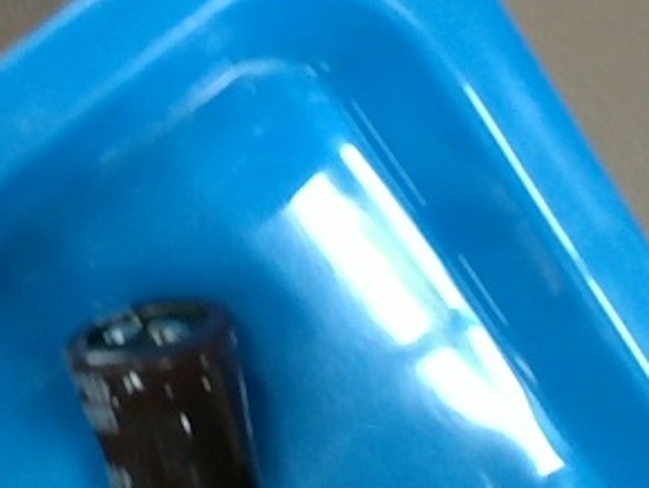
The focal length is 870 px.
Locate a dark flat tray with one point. I can't tell, because I don't see any dark flat tray.
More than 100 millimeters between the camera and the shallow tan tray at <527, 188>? I can't answer that: there isn't a shallow tan tray in the photo.
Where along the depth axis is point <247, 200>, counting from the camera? Close to 158 millimeters.
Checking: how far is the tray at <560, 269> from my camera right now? Maybe 145 millimeters.
